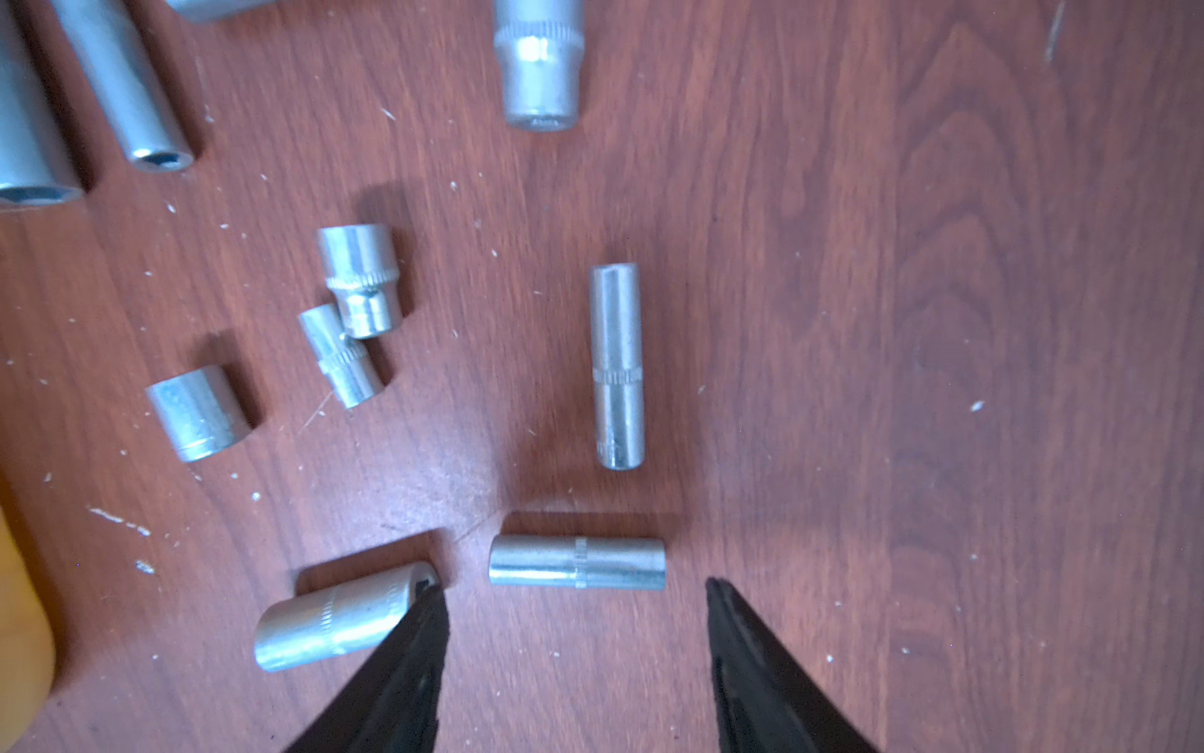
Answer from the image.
How far is the fatter socket seen at <325, 625> from me, looking through this camera? Answer in a sentence. The fatter socket seen at <325, 625> lies at roughly 11.1 cm from the camera.
Along whichever side is longest, how long is the knurled socket seen at <576, 561>? Answer in a sentence. The actual length of the knurled socket seen at <576, 561> is close to 4.6 cm.
How far is the knurled socket seen at <576, 561> from where the picture was taken? Answer in a sentence. The knurled socket seen at <576, 561> appears at a camera distance of 10.8 cm.
